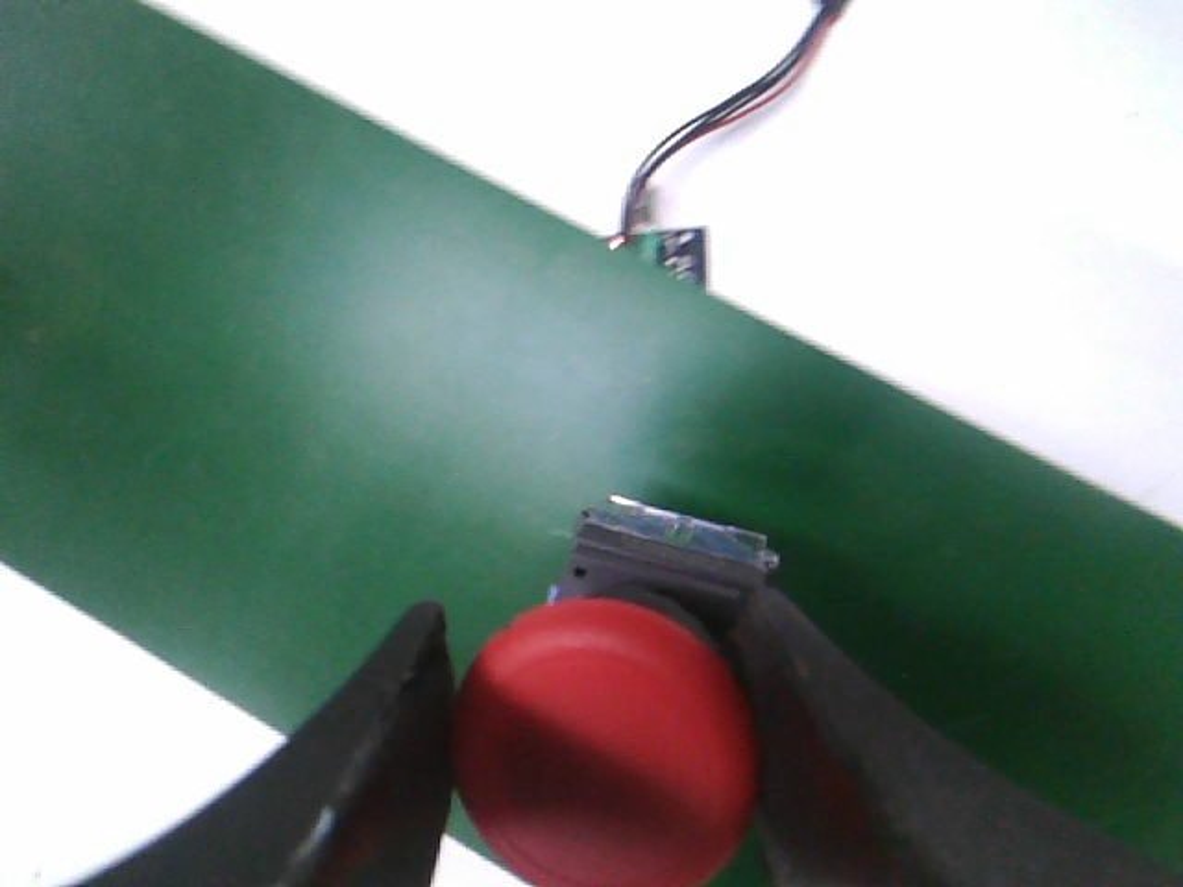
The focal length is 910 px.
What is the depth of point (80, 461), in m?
0.245
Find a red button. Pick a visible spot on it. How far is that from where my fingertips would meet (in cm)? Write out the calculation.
Where the fingertips would meet: at (609, 671), depth ≈ 11.7 cm
Red button: at (605, 738), depth ≈ 9.7 cm
Ahead = object depth − fingertip depth = 9.7 − 11.7 = -2.0 cm
Right of the fingertips ≈ -0.1 cm
Down from the fingertips ≈ 0.2 cm
Total distance = √(ahead² + right² + down²) = √((-2.0)² + (-0.1)² + 0.2²) = 2.0 cm
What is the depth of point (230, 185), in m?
0.237
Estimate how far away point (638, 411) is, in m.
0.221
